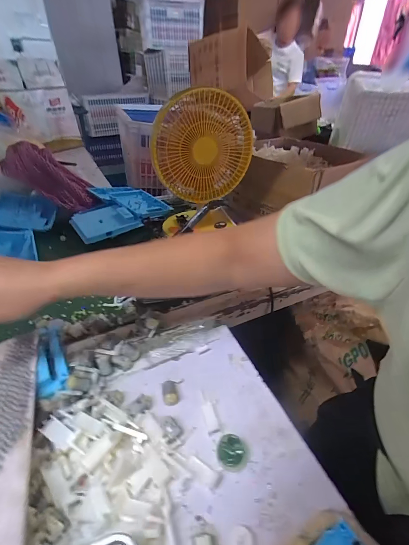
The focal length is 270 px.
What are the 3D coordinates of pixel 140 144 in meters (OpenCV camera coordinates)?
(-0.333, -0.668, 1.389)

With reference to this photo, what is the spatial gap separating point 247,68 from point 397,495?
7.579 feet

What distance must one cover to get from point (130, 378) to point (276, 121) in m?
1.276

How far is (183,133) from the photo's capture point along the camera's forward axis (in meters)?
0.515

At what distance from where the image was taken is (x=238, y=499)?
0.908ft

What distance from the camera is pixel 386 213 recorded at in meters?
0.198

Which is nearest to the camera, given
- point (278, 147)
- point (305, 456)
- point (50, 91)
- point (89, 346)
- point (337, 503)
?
point (337, 503)

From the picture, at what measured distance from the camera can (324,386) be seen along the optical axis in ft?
3.154

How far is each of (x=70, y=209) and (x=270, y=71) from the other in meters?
2.142

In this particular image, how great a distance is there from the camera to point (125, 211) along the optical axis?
72.2 centimetres

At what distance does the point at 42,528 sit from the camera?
0.247 meters

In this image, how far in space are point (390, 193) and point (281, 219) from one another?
0.103 m

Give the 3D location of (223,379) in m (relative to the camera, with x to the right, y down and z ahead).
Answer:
(0.027, 0.152, 0.380)

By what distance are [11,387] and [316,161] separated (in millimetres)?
859

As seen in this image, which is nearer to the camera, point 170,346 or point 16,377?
point 16,377

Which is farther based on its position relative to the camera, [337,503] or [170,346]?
[170,346]

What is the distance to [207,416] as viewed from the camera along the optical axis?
34.2 cm

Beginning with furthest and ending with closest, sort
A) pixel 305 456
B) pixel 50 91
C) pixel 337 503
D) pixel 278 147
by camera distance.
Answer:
pixel 50 91 → pixel 278 147 → pixel 305 456 → pixel 337 503

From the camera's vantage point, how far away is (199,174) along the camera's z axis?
1.879ft

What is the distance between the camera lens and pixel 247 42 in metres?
1.654

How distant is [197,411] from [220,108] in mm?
521

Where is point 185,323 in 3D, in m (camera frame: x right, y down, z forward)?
(-0.032, 0.086, 0.449)

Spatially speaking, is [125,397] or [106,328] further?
[106,328]
